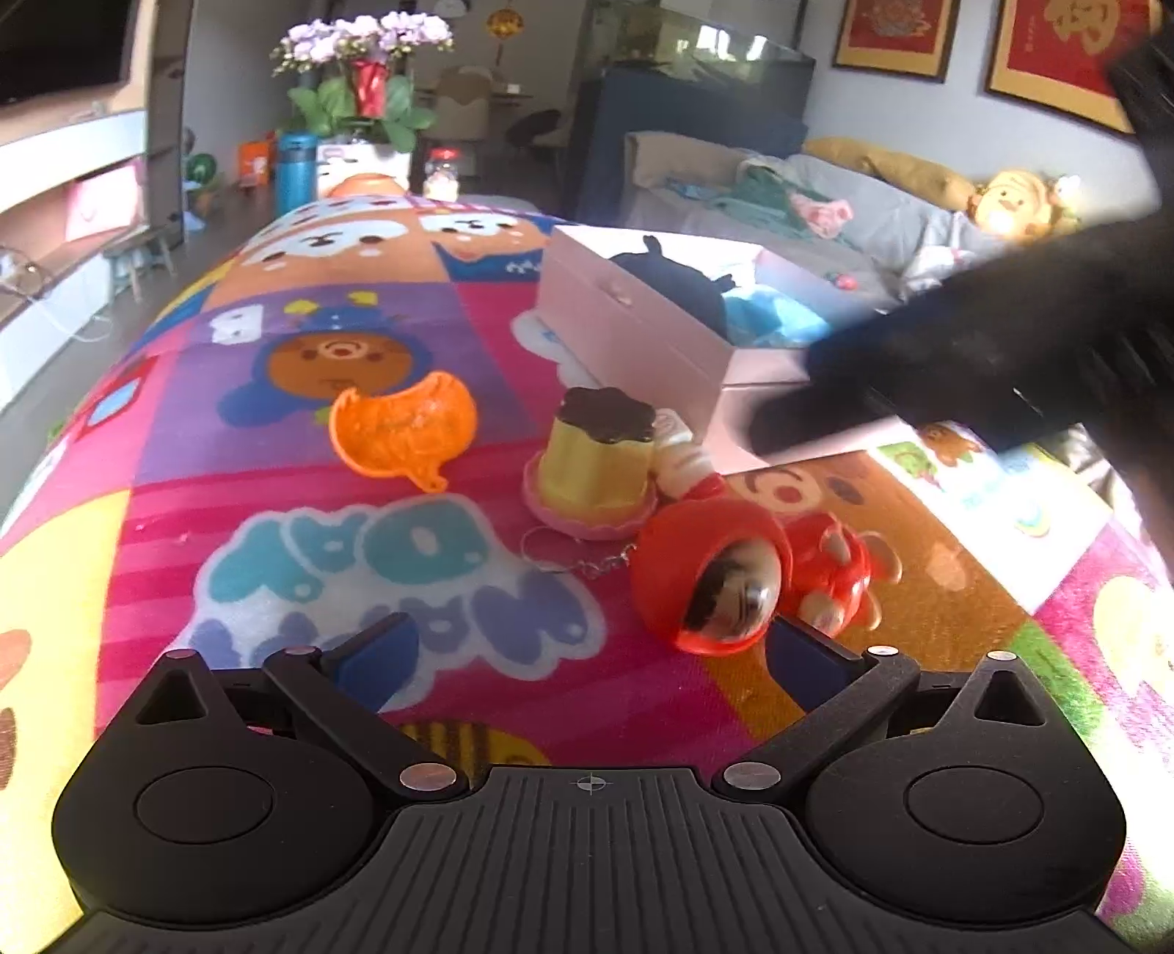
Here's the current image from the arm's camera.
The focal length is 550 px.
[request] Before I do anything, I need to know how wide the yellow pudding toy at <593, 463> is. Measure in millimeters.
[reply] My estimate is 46 mm.
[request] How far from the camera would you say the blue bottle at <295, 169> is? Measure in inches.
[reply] Somewhere near 24.6 in.
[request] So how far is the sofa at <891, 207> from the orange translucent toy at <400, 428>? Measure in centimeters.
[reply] Straight line: 184.1 cm.
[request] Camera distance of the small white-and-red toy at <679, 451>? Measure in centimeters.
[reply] The depth is 21.0 cm.
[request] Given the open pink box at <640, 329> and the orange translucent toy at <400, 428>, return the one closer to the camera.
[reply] I'd say the orange translucent toy.
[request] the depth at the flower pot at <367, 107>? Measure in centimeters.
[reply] It's roughly 91.4 cm from the lens.
